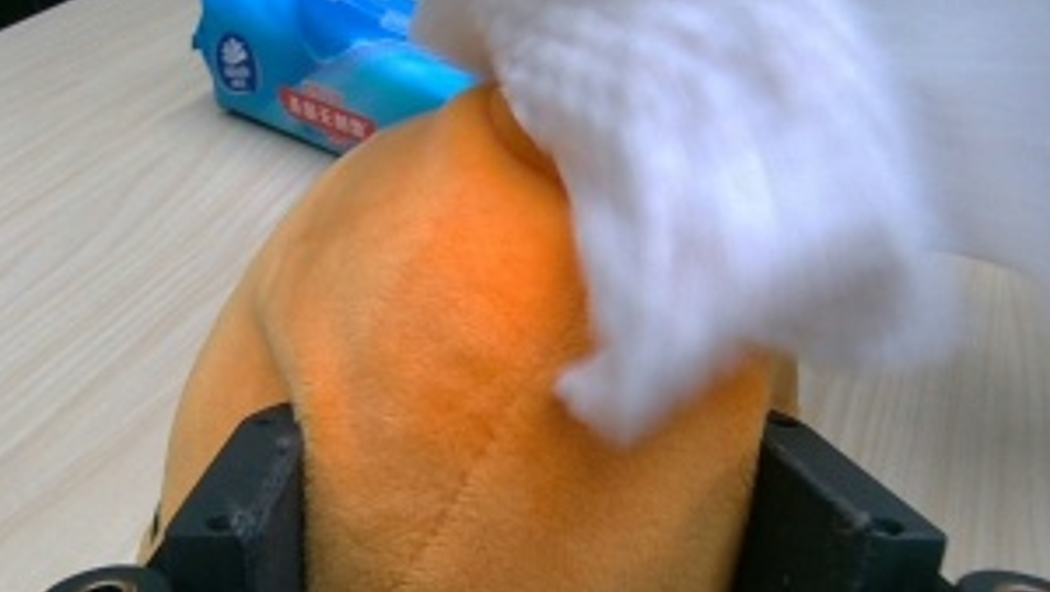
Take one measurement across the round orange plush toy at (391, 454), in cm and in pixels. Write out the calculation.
Physical span ≈ 7.9 cm
Opposite edges: (171, 447), (752, 467)
Span in pixels = sqrt((752 - 171)^2 + (467 - 447)^2) = 581 px
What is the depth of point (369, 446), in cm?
8.4
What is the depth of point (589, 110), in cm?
8.3
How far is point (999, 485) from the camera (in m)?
0.21
